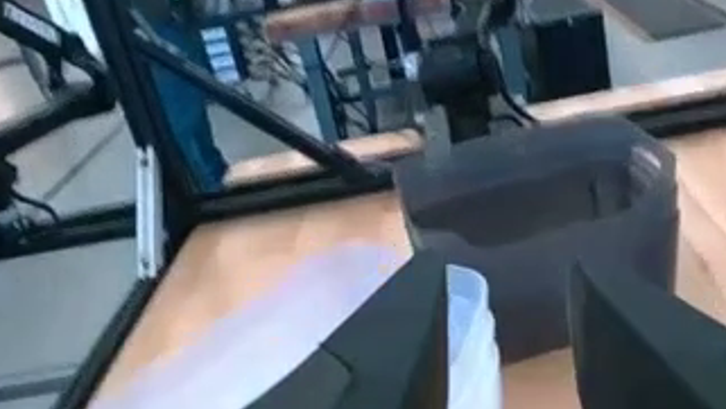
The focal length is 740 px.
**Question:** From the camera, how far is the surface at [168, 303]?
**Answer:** ~0.775 m

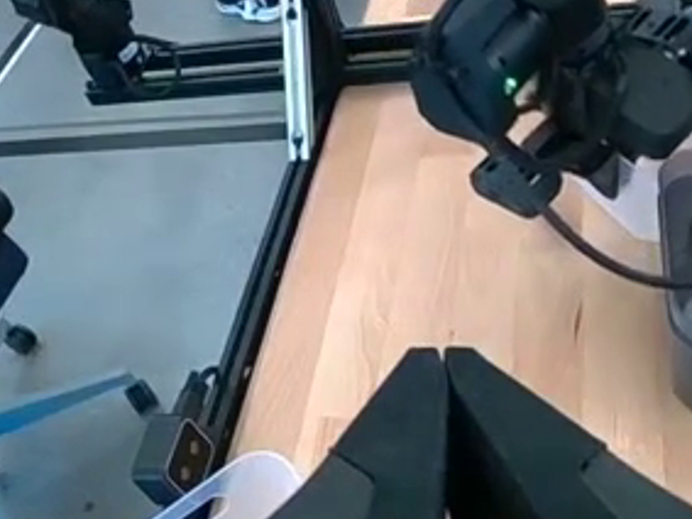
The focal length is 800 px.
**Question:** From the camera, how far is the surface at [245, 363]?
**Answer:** ~0.610 m

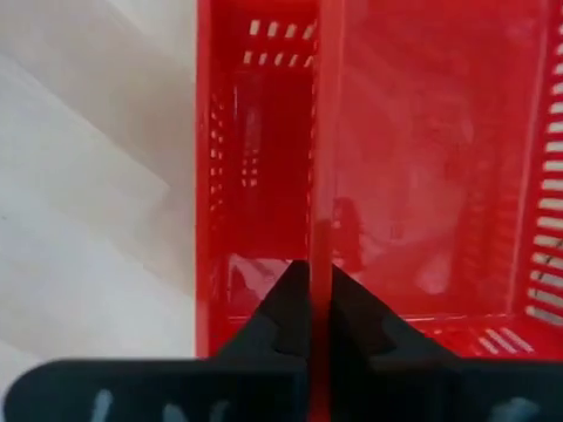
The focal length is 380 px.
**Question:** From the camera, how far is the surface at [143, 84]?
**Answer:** ~0.179 m

